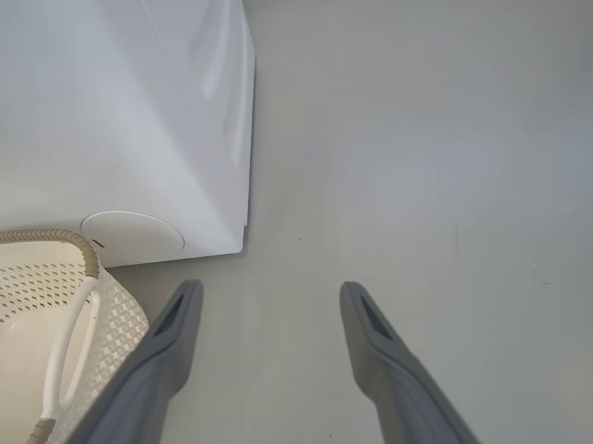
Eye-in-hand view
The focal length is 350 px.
depth of the washer at (x=90, y=108)
Answer in cm. Number only.
Answer:
21.9
Could you estimate how far the surface at (x=480, y=90) is from the camera? Answer in cm. Number only.
Answer:
49.8
What is the direct line distance between the washer at (x=90, y=108) and the surface at (x=63, y=41)? Answer in cm. Number only.
Answer:
4.7
